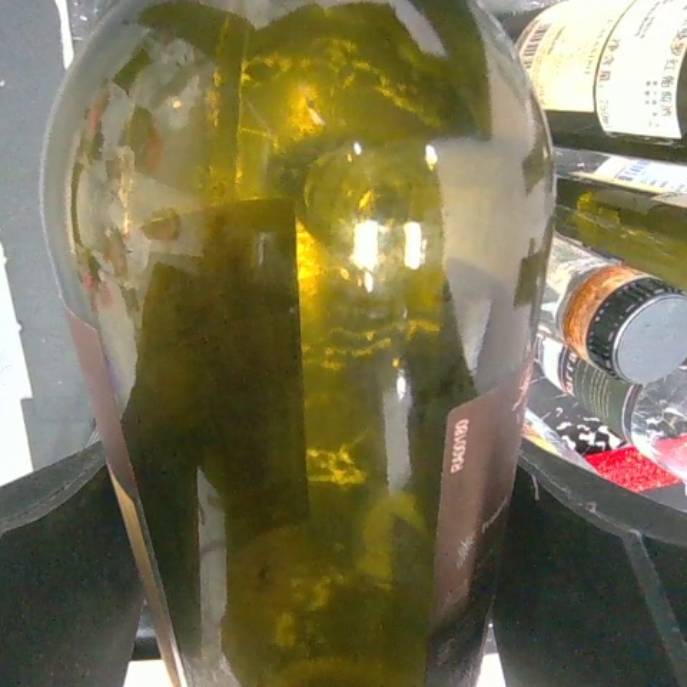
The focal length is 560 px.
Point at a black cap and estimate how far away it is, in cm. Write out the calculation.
Location: (644, 328)
Opposite edges: (621, 376), (668, 284)
Size in the image = √((668 - 621)² + (376 - 284)²) = 103 px
Actual size ≈ 2.6 cm
Depth = focal length × actual size / size in the image = 560 × 2.6 / 103 = 14.1 cm
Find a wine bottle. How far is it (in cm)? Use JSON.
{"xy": [667, 79], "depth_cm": 20.6}
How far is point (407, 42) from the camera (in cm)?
6.4
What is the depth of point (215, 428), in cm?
6.9
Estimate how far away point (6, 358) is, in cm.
36.4
